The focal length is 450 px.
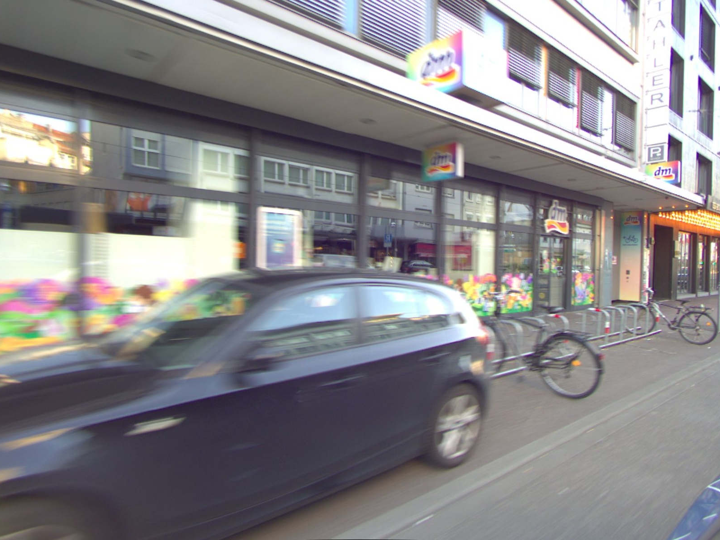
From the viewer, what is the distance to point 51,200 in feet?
44.3

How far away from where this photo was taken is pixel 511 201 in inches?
470

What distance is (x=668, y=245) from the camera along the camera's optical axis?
63.2 feet

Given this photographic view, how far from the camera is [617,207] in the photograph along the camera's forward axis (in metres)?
17.6

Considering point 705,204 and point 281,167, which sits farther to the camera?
point 705,204

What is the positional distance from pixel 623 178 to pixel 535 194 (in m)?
2.19

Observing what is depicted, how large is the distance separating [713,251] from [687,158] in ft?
22.7

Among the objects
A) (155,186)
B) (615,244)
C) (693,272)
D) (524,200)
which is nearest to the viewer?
(155,186)

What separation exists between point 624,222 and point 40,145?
18446 mm

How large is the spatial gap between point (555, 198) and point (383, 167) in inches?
244

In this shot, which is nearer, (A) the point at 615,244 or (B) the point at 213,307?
(B) the point at 213,307

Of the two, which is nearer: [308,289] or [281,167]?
[308,289]

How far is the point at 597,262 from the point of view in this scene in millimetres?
14044

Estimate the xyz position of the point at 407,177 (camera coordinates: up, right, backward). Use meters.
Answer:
(1.69, 0.89, -8.45)

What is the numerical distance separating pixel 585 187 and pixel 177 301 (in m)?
12.3

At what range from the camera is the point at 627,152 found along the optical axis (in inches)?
584

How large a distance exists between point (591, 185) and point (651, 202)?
16.5ft

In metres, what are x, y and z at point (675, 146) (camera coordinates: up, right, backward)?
(5.07, 13.48, -18.93)

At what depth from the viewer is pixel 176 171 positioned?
659 cm

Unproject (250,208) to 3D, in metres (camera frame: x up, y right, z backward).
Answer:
(0.85, -1.57, -6.39)

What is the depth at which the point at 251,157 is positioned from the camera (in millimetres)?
6356

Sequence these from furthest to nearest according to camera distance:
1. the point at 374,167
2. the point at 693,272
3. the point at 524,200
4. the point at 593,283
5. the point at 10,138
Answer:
the point at 693,272 > the point at 593,283 > the point at 524,200 > the point at 374,167 > the point at 10,138

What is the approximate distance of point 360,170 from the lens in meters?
7.73
